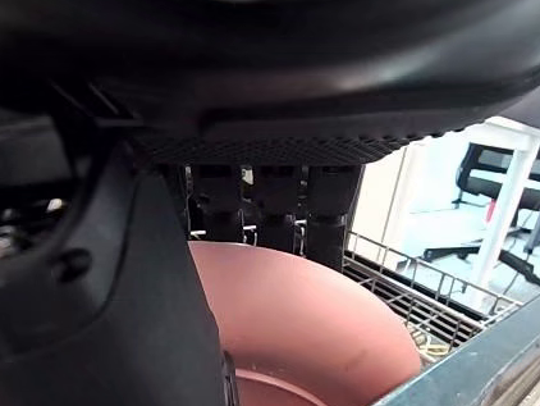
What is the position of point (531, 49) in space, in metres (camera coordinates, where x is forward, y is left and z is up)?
(0.058, -0.040, 0.024)

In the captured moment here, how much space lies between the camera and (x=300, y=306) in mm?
126

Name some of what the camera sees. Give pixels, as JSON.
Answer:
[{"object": "reddish-brown bowl", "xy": [314, 320]}]

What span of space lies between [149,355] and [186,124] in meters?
0.04

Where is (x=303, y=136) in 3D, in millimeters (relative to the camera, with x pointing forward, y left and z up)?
(69, -6, 12)

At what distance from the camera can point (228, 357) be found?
0.11 metres

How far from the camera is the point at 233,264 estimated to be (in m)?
0.13

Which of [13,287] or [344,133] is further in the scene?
[344,133]

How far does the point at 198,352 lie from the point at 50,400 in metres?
0.02

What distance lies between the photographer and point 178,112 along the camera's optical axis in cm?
5.9

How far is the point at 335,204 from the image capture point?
0.446 feet

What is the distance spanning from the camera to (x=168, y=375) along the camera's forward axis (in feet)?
0.20

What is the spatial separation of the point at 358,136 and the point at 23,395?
0.211 feet

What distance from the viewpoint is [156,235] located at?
0.06 m

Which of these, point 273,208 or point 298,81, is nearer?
point 298,81

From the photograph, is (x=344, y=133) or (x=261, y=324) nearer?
(x=344, y=133)

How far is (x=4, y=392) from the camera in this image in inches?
2.04

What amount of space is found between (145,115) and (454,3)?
0.05 metres
